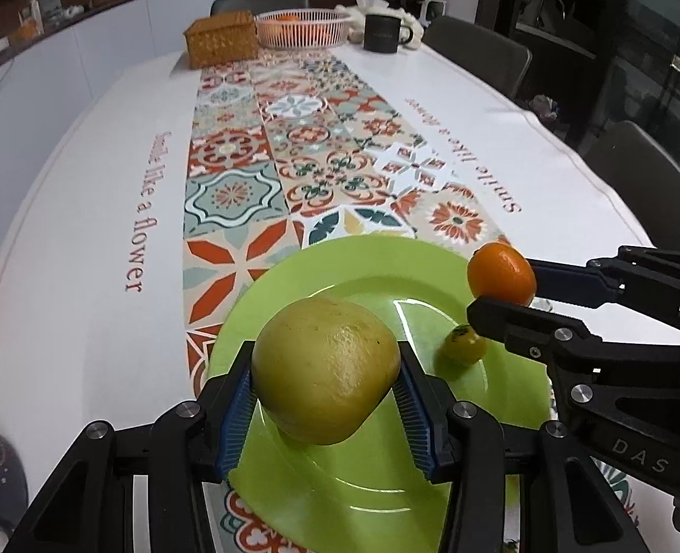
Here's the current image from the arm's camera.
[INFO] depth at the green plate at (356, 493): 5.9 inches
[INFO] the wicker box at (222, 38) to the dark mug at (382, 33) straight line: 14.1 inches
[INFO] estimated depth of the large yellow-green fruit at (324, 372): 3.2 inches
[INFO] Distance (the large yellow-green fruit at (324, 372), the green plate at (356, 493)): 4.7 inches
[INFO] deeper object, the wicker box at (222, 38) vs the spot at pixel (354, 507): the wicker box at (222, 38)
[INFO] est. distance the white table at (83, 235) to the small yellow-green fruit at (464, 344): 14.3 inches
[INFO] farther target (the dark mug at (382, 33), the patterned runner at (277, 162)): the dark mug
